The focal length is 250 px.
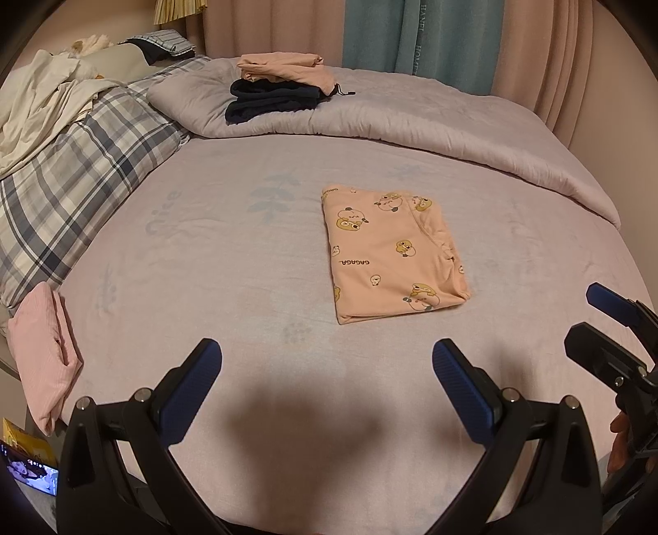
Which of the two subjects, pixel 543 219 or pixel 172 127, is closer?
pixel 543 219

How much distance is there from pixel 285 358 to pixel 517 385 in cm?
28.4

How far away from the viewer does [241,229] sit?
0.375 m

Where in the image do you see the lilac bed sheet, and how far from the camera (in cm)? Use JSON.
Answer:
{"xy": [205, 268], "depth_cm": 32.6}

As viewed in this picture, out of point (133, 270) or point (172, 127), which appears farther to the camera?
point (172, 127)

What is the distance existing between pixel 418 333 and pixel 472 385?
0.211m

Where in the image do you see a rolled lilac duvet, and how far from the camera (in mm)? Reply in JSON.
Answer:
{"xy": [452, 136], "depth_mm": 510}

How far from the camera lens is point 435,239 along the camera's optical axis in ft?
1.025

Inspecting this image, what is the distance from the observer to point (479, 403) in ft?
0.210

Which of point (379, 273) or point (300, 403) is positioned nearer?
point (300, 403)

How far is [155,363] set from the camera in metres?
0.235

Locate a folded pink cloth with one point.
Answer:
(45, 350)

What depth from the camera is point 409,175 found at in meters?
0.481

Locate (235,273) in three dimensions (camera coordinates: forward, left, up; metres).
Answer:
(0.323, 0.126, -0.005)

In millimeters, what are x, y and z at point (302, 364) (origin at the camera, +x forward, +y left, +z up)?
(252, 29, -99)

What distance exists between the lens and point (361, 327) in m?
0.279

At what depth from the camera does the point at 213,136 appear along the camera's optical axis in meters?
0.587

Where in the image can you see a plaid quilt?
(73, 172)

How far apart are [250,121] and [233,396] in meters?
0.641

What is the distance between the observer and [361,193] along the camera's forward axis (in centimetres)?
38.9

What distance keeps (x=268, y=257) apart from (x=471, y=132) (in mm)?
611
